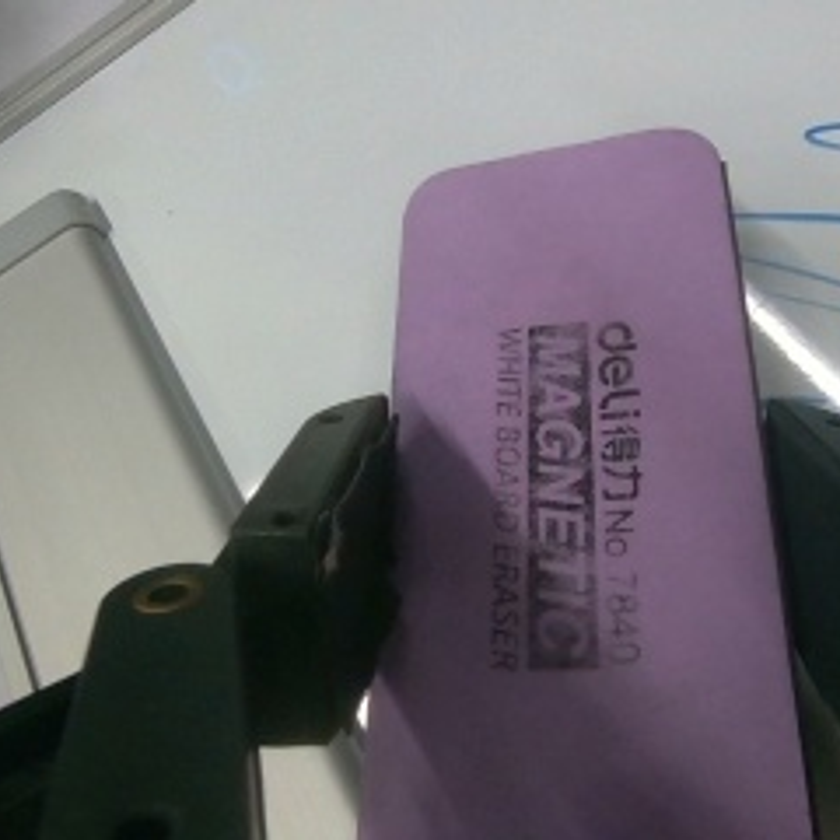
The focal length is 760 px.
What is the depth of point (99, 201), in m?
0.192
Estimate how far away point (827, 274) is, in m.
0.130
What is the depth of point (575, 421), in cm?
8.8
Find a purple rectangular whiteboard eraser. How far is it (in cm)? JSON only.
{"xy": [586, 691], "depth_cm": 7.8}
